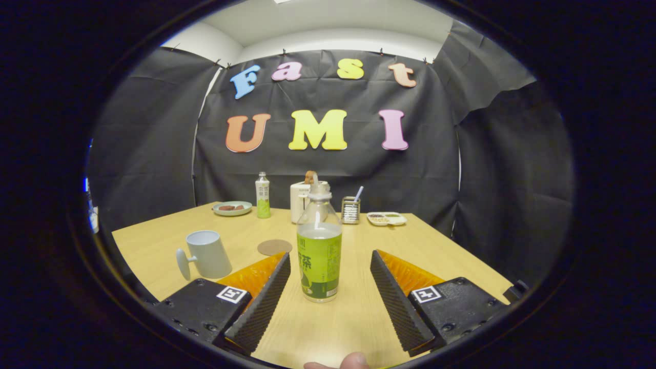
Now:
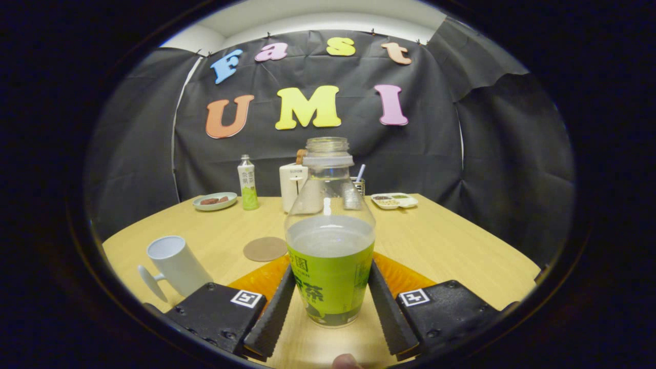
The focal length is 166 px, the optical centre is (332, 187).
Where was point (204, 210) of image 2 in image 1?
[222, 215]
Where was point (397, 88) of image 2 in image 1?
[400, 113]
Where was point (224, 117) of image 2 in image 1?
[243, 132]
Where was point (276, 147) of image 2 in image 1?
[288, 165]
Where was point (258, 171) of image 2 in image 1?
[272, 186]
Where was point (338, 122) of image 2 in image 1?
[344, 145]
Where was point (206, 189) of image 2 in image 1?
[223, 197]
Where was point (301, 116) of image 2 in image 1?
[312, 138]
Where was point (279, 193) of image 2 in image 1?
[288, 207]
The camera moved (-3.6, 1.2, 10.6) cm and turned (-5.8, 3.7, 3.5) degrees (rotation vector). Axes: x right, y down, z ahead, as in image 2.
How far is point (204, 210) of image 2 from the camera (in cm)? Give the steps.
In image 1: (222, 215)
Lens distortion: too large to triangulate
Depth ≈ 51.8 cm
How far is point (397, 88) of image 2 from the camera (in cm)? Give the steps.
In image 1: (400, 113)
Lens distortion: too large to triangulate
Depth ≈ 69.0 cm
